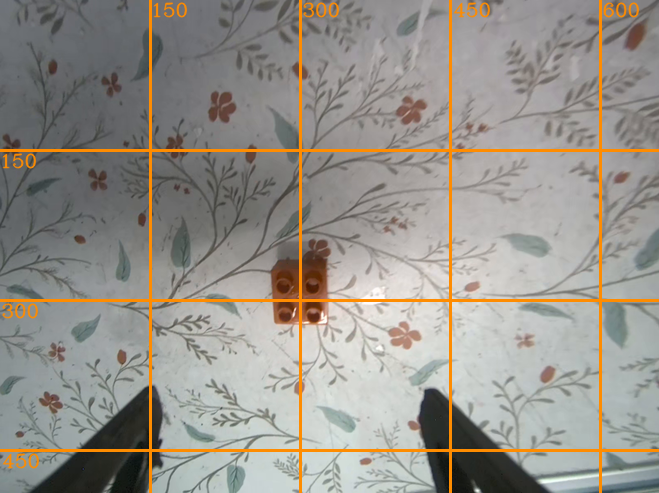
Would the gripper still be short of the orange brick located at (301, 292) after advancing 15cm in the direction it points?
no

